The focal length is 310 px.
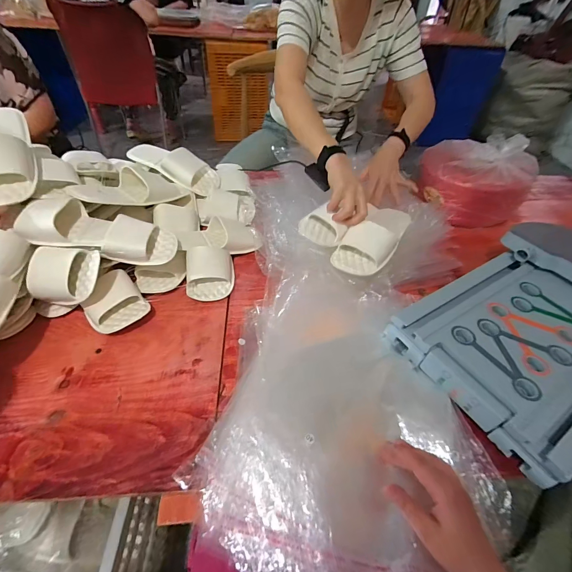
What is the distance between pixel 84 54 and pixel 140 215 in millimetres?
1842

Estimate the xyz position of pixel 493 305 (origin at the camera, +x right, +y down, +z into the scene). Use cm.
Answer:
(40.4, 3.8, 59.9)

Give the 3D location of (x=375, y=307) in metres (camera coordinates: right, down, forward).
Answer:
(0.179, 0.043, 0.618)

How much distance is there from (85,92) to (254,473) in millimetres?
2623

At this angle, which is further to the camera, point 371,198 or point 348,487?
point 371,198

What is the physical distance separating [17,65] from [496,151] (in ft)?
5.053

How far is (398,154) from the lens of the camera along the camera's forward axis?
909mm

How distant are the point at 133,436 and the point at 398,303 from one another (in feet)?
1.700

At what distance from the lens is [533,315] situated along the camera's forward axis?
1.947 ft

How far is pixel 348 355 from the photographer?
533 mm

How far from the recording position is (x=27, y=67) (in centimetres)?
102.5

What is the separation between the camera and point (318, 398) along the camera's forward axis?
18.29 inches

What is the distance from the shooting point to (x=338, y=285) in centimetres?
58.8

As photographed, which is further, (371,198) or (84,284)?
(371,198)

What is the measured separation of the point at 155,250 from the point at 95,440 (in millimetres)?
336

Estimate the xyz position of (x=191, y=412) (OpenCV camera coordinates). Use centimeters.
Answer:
(-14.6, 19.5, 47.6)

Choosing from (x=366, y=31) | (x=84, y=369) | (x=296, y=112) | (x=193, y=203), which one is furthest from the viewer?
(x=366, y=31)

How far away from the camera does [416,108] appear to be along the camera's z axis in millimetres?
955

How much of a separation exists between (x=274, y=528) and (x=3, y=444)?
15.72 inches

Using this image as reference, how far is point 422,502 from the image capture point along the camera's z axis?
37.1 centimetres

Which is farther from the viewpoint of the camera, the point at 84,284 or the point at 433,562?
the point at 84,284

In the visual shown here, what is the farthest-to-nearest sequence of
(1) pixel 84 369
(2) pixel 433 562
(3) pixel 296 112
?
(3) pixel 296 112, (1) pixel 84 369, (2) pixel 433 562

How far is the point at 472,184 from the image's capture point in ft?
2.710
